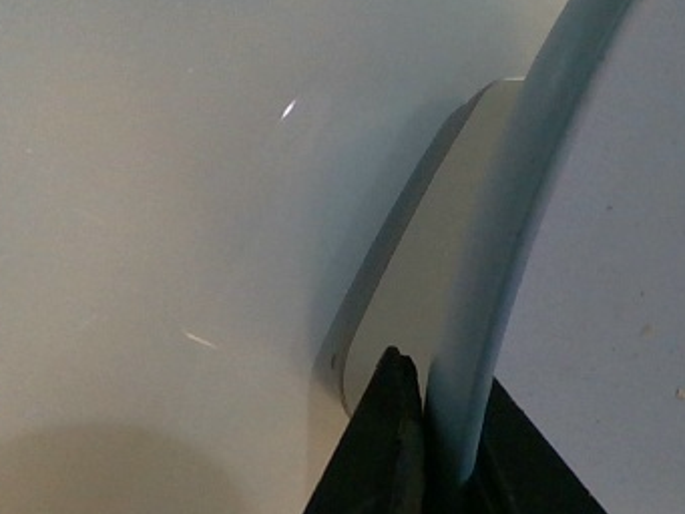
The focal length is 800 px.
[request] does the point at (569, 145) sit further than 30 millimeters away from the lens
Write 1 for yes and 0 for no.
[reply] 1
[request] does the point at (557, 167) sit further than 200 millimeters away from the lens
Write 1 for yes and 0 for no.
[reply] 0
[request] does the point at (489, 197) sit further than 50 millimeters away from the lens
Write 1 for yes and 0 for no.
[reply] 1
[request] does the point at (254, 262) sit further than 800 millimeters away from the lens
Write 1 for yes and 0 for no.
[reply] 0
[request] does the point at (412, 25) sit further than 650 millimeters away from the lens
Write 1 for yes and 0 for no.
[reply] 0
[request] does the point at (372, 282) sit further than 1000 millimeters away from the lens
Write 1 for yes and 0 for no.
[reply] 0
